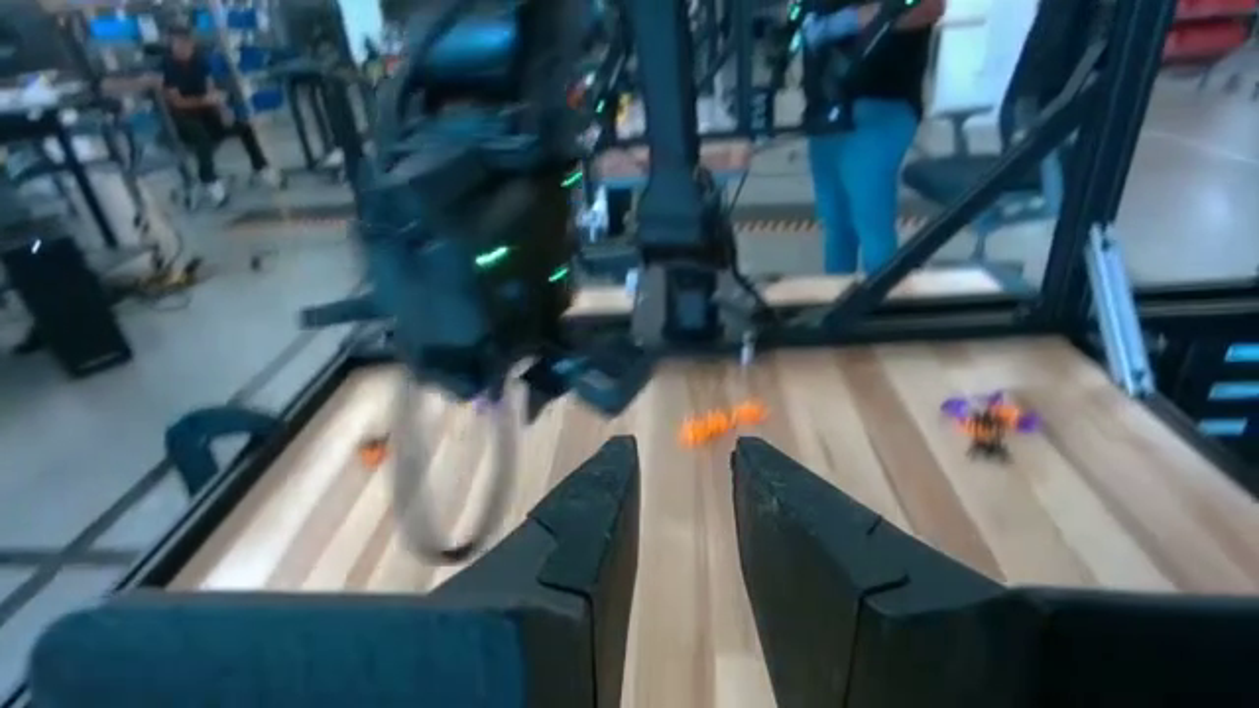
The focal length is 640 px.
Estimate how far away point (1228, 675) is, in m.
0.037
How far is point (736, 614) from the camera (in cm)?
37.2
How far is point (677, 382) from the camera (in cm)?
60.7
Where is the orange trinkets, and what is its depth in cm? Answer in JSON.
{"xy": [726, 417], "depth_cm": 54.8}
